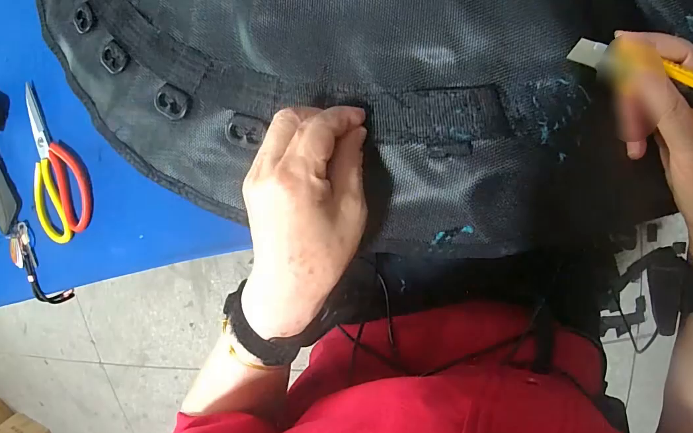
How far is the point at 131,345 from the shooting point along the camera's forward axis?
1.391 meters

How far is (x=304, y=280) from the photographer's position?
24.6cm

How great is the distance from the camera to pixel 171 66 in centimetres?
32.4

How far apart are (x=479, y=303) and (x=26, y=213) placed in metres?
0.563

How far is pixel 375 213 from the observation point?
0.315 m

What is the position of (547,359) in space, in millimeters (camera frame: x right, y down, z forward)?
(190, 127, 328)

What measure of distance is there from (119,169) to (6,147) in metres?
0.253

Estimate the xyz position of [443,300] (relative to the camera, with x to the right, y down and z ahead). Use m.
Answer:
(0.095, 0.080, 0.383)

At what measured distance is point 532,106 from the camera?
25.8 cm

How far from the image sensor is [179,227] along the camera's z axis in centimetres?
36.3

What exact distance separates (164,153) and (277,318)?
193mm

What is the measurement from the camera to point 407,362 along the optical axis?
0.363 meters

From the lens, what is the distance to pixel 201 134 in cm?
32.8

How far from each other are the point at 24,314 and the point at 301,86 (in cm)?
226.2

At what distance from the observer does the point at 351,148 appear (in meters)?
0.270

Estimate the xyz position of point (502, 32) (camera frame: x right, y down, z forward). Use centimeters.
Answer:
(11.2, -13.3, 25.4)

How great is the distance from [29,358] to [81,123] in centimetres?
226.7

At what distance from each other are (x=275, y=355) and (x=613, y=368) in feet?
3.733
